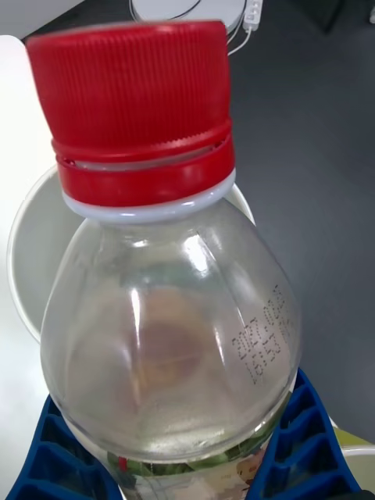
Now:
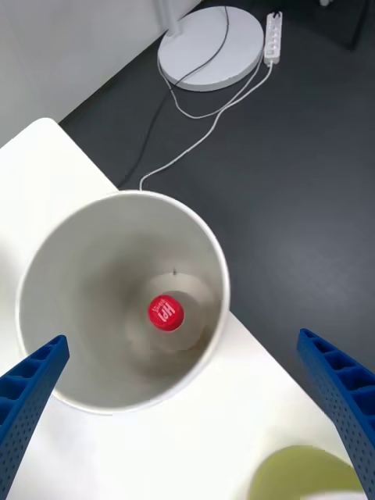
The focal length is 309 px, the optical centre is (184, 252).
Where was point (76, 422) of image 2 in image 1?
[44, 384]
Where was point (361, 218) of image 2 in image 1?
[315, 201]
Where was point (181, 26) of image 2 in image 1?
out of view
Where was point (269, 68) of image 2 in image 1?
[248, 34]
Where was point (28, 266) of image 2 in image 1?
[23, 209]
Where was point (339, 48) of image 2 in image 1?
[315, 29]
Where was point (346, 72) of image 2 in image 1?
[319, 55]
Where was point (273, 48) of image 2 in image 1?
[254, 13]
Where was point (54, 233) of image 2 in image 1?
[55, 172]
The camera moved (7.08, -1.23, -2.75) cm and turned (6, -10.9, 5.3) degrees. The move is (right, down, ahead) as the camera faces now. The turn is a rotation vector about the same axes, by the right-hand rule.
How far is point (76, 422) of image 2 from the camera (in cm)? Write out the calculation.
Match in image 1: (44, 384)
Lens distortion: small
With the camera's turn undone = (44, 384) rotated by (-6, 10.9, -5.3) degrees = (118, 424)
Parallax in x = 118 - 76 = 42 px
Pixels from centre = 118 - 184 = -66 px
Depth = (focal length · move right - pixels from centre · move ahead) / parallax = (309 · 7.08 - (-66) · (-2.75)) / 42 = (2187.72 - 181.5) / 42 = 2006.22 / 42 = 47.8 cm
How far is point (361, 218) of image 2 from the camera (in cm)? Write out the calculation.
Match in image 1: (315, 201)
Lens distortion: small
With the camera's turn undone = (315, 201) rotated by (-6, 10.9, -5.3) degrees = (384, 214)
Parallax in x = 384 - 361 = 23 px
Pixels from centre = 384 - 184 = 200 px
Depth = (focal length · move right - pixels from centre · move ahead) / parallax = (309 · 7.08 - 200 · (-2.75)) / 23 = (2187.72 - (-550)) / 23 = 2737.72 / 23 = 119.0 cm
